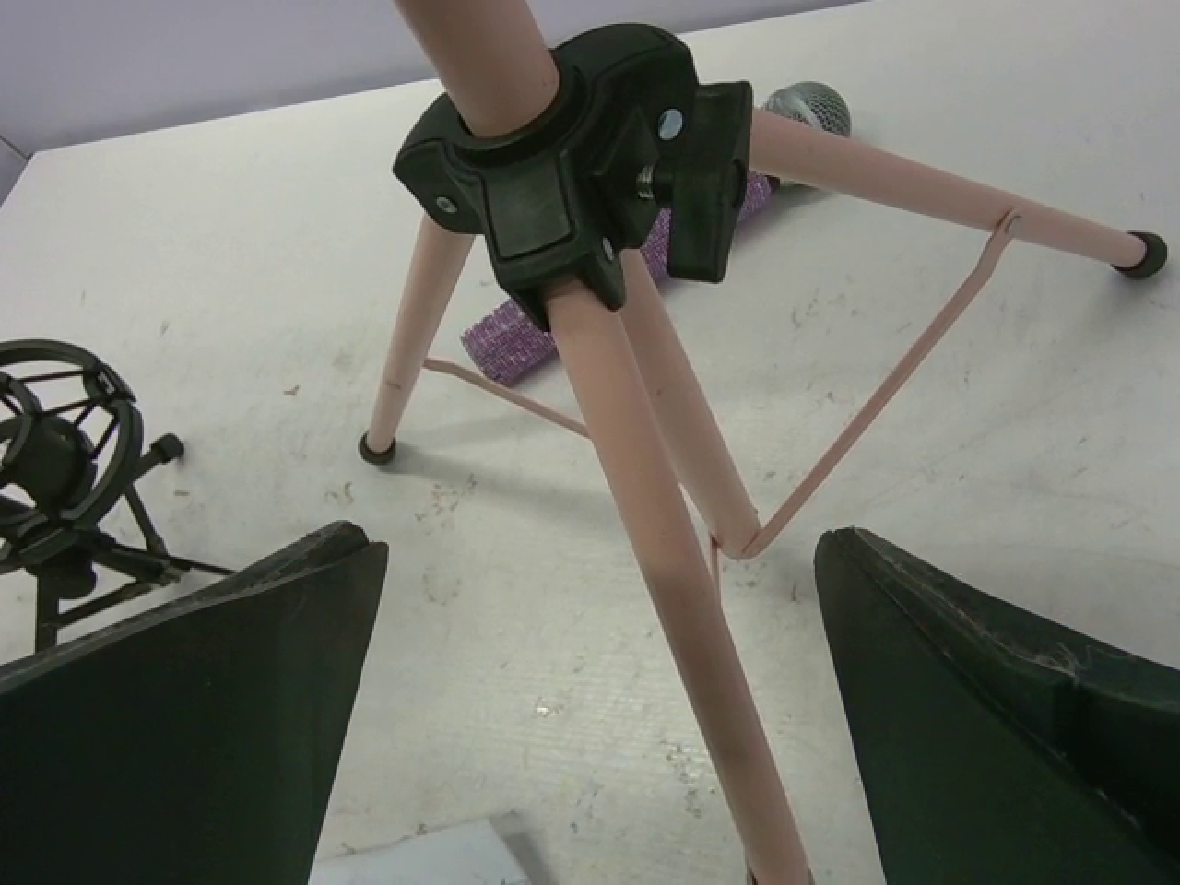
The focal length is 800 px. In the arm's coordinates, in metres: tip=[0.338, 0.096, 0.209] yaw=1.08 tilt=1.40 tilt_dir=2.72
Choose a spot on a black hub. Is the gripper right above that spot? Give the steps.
Black hub: at (574, 159)
Going straight down, the gripper lands at: (627, 572)
Gap right in the picture ≈ 0.011 m (as if seen from straight overhead; perspective puts the point's pixel left of the landing spot)
Gap up in the picture ≈ 0.051 m
Picture right, in the arm's axes = (cos(yaw), sin(yaw)) = (cos(1.08), sin(1.08)) = (0.471, 0.882)
Picture up, in the arm's axes = (-sin(yaw), cos(yaw)) = (-0.882, 0.471)
Move = gap right × picture right + gap up × picture up = 0.011 × (0.471, 0.882) + 0.051 × (-0.882, 0.471) = (-0.040, 0.034) m
Goal = tip + move = (0.338, 0.096) + (-0.040, 0.034) = (0.298, 0.130) m
Distance to move = √((-0.040)² + 0.034²) = 0.052 m
Lined up (within 0.02 m)? 0.052 ≥ 0.02, so no
